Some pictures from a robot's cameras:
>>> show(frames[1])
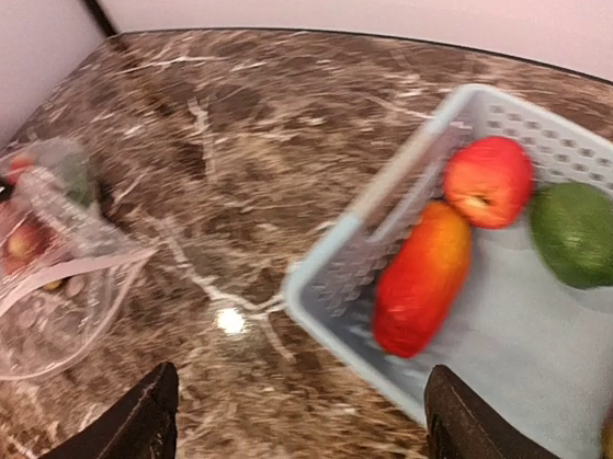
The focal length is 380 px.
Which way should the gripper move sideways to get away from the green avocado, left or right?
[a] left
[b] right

[a]

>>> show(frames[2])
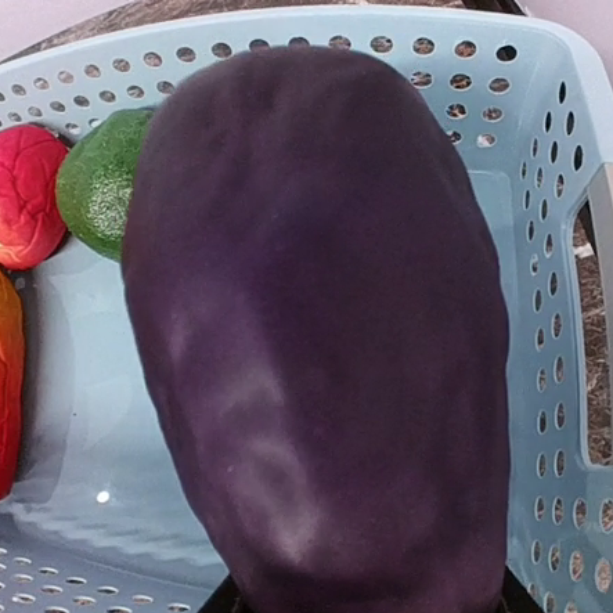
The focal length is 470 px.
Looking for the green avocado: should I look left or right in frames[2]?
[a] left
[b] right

[a]

